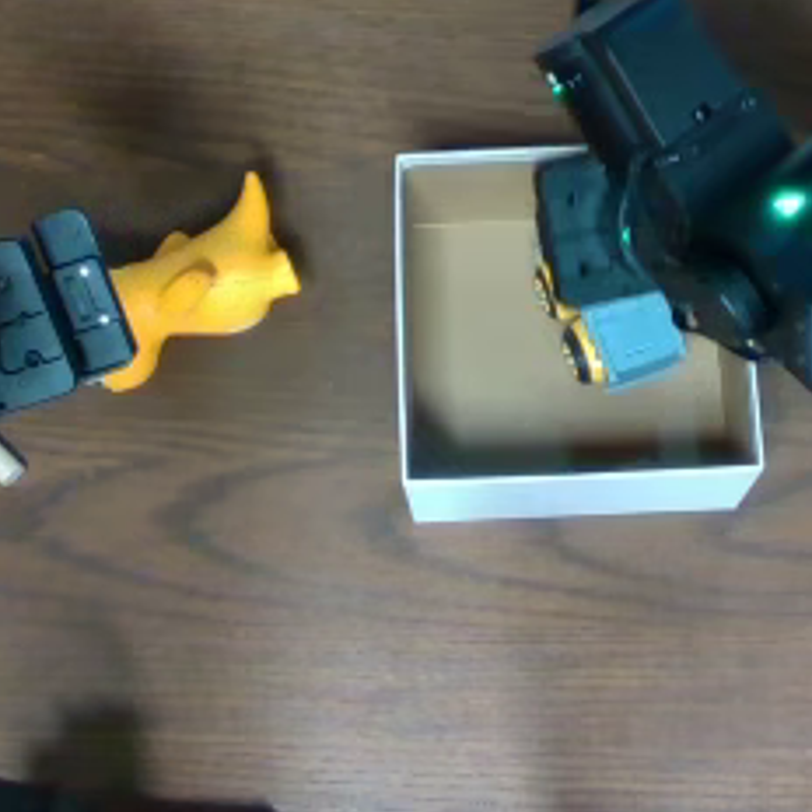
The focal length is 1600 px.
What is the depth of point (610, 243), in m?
0.686
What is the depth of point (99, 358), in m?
0.635
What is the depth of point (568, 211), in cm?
69.8
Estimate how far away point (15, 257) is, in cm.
60.5
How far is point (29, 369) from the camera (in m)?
0.614
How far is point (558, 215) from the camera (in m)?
0.697
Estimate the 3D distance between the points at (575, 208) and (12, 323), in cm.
24.3
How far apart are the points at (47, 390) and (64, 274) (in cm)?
4.6
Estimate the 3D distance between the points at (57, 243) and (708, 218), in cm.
26.0
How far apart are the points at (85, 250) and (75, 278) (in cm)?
1.2
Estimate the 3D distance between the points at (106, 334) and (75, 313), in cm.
1.5
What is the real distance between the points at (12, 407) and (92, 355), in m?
0.038
